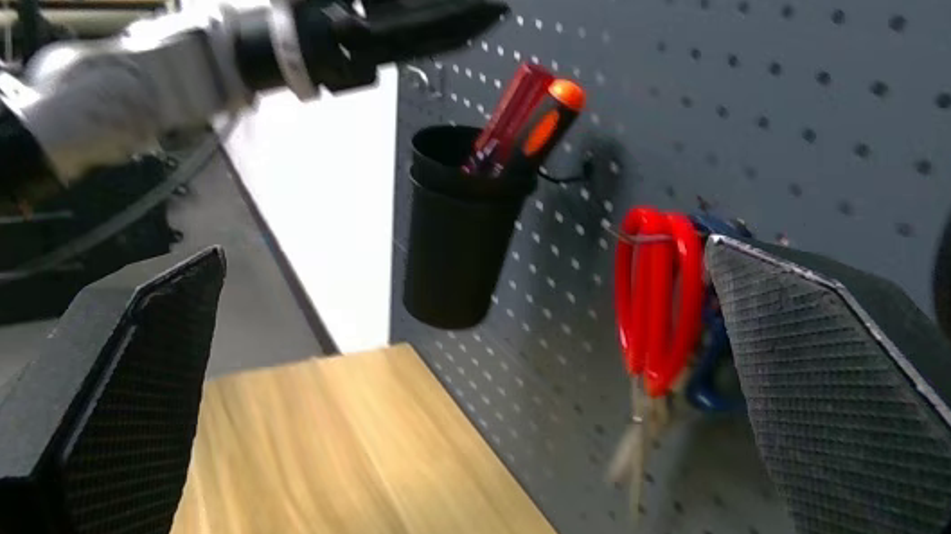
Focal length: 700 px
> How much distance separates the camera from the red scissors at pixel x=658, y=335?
It's 31 centimeters away.
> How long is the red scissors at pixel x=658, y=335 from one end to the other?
9 centimeters, roughly.
